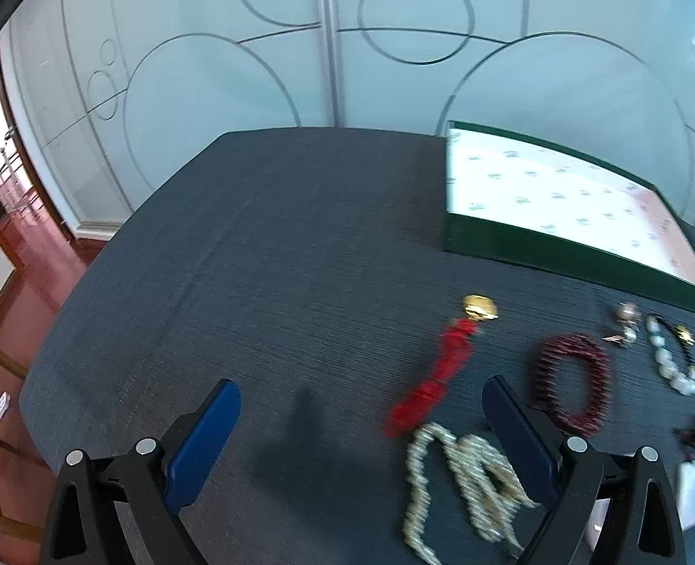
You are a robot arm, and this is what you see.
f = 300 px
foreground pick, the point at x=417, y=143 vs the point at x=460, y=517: The point at x=460, y=517
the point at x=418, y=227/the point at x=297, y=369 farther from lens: The point at x=418, y=227
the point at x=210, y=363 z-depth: 0.170 m
